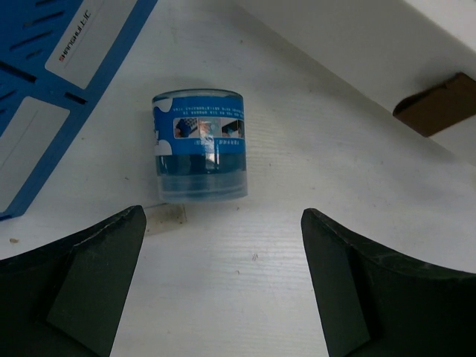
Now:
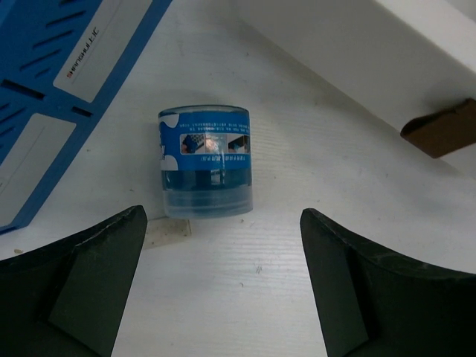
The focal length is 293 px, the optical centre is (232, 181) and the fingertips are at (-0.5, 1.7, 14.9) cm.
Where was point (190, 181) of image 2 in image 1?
[185, 165]
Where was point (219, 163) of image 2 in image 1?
[212, 147]
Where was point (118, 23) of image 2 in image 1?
[111, 7]
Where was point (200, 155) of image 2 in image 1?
[193, 139]
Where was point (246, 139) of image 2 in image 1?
[240, 124]
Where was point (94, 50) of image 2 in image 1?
[87, 34]
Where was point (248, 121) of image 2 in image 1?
[241, 106]
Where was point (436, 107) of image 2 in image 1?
[428, 84]
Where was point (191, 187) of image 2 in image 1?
[185, 171]
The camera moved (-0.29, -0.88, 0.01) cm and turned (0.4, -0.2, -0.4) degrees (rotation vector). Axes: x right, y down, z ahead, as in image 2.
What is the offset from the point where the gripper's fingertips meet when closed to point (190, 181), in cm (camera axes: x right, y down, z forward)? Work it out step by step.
Same point in image 1: (185, 165)
Lens distortion: small
With the camera's turn undone = (185, 165) rotated by (-0.4, 0.2, 0.4) degrees = (186, 167)
Disparity in y = 167 - 181 = -14 px
Pixels from centre = 167 - 181 = -14 px
Depth = (focal length * move down - pixels from centre * move ahead) / disparity = (293 * (-0.88) - (-14) * 0.01) / (-14) = (-257.84 - (-0.14)) / (-14) = -257.7 / (-14) = 18.4 cm
Right of the camera = (x - centre x) * depth / focal length = (190 - 232) * 18.4 / 293 = -2.6 cm
Down from the camera = (y - centre y) * depth / focal length = (181 - 181) * 18.4 / 293 = 0.0 cm
Offset = (right, down, depth) - fingertips = (-2.6, 0.0, 18.4) - (-0.5, 1.7, 14.9) = (-2.1, -1.7, 3.5) cm
Between the fingers? no
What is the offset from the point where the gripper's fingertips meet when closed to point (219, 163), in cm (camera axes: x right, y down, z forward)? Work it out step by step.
Same point in image 1: (212, 147)
Lens distortion: small
With the camera's turn undone = (212, 147) rotated by (-0.4, 0.2, 0.4) degrees = (213, 149)
Disparity in y = 149 - 163 = -14 px
Pixels from centre = 149 - 181 = -32 px
Depth = (focal length * move down - pixels from centre * move ahead) / disparity = (293 * (-0.88) - (-32) * 0.01) / (-14) = (-257.84 - (-0.32)) / (-14) = -257.52 / (-14) = 18.4 cm
Right of the camera = (x - centre x) * depth / focal length = (219 - 232) * 18.4 / 293 = -0.8 cm
Down from the camera = (y - centre y) * depth / focal length = (163 - 181) * 18.4 / 293 = -1.1 cm
Offset = (right, down, depth) - fingertips = (-0.8, -1.1, 18.4) - (-0.5, 1.7, 14.9) = (-0.3, -2.8, 3.5) cm
Between the fingers? no
